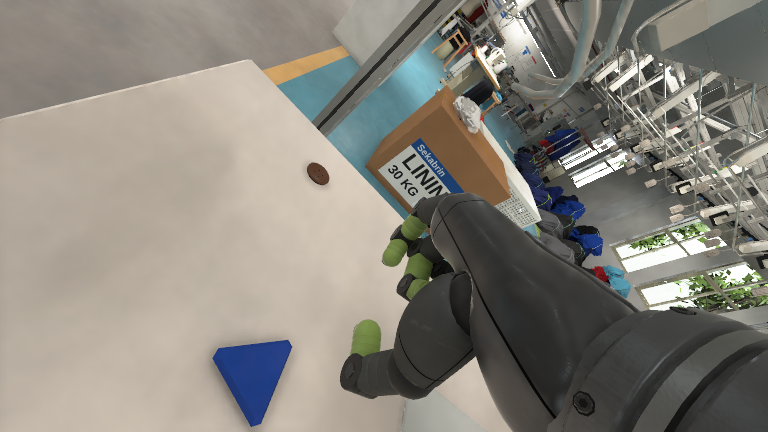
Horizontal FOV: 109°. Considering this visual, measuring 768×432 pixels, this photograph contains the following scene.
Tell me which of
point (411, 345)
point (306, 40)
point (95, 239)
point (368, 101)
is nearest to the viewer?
point (411, 345)

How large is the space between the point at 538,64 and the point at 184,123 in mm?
18226

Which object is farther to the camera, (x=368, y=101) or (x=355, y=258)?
(x=368, y=101)

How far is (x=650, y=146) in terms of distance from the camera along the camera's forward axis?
5401 mm

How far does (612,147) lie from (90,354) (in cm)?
730.1

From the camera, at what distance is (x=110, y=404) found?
0.129 meters

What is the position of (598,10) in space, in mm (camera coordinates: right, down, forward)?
(290, -278, 375)

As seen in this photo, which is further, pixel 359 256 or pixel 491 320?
pixel 359 256

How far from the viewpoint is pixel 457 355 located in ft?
0.312

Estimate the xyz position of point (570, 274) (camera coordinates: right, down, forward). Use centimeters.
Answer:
(5.2, 1.6, 7.7)

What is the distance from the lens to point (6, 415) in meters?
0.109

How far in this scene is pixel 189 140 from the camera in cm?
21.6

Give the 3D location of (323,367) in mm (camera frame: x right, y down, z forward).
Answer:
(-46, 115, 211)

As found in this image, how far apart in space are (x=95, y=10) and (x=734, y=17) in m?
4.062

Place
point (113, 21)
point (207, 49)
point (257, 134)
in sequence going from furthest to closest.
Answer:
point (207, 49), point (113, 21), point (257, 134)

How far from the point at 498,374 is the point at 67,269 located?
20.0 cm

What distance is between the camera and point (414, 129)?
1615 mm

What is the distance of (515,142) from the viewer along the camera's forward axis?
977.3cm

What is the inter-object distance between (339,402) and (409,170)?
64.59 inches

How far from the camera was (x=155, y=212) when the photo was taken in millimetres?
177

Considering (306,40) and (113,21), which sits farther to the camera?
(306,40)

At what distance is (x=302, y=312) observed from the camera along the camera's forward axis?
21.9 centimetres

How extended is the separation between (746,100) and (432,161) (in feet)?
15.245
